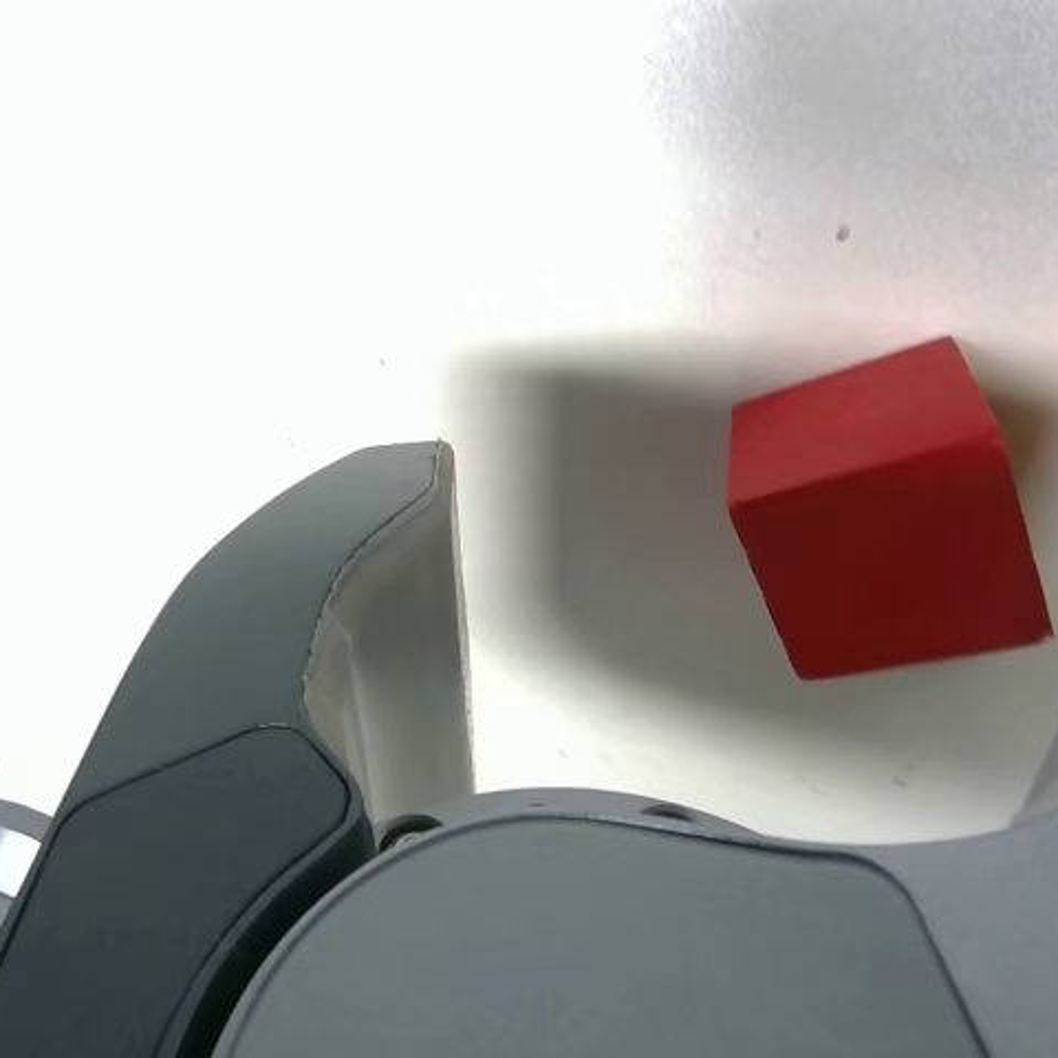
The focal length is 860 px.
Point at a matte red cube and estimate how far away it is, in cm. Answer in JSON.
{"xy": [873, 494], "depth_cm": 13.2}
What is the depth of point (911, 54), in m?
0.13
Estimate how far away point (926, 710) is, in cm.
19.5
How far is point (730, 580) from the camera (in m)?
0.19
